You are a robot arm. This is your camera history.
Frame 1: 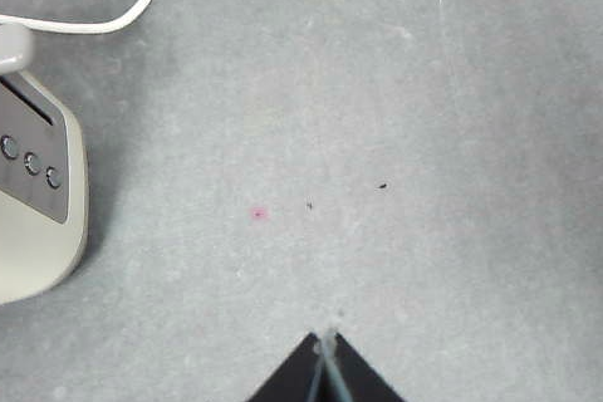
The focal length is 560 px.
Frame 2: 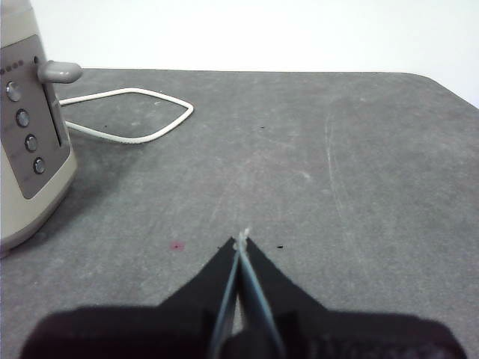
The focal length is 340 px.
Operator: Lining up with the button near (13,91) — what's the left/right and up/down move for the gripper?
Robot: Left: 16.4 cm, then up: 4.3 cm
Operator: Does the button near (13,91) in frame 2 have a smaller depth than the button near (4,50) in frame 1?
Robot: Yes
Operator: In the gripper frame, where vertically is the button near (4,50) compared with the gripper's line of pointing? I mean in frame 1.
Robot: Up: 5.5 cm
